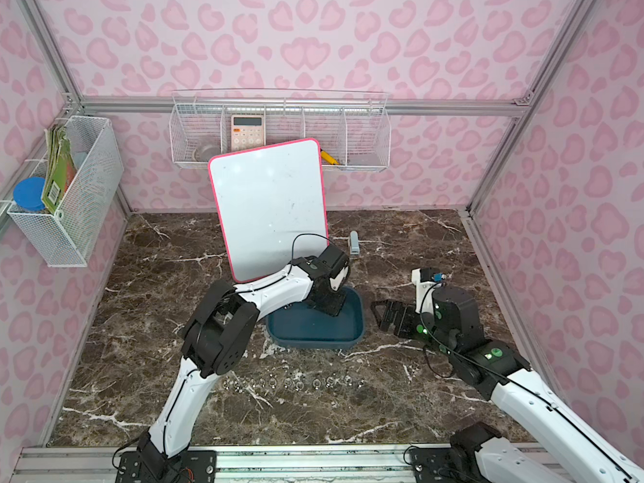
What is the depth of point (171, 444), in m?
0.63
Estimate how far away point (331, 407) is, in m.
0.83
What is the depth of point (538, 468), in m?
0.56
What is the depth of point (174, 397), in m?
0.61
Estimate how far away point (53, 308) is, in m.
0.90
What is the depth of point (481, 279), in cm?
105.0
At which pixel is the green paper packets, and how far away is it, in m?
(66, 174), 0.747 m
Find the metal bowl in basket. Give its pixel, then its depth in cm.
(202, 153), 94.7 cm
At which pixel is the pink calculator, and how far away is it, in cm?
(247, 131), 96.1 cm
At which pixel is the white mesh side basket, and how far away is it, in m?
(68, 237), 0.742 m
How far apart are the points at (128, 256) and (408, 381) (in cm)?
86.8
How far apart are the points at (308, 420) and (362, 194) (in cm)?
73.2
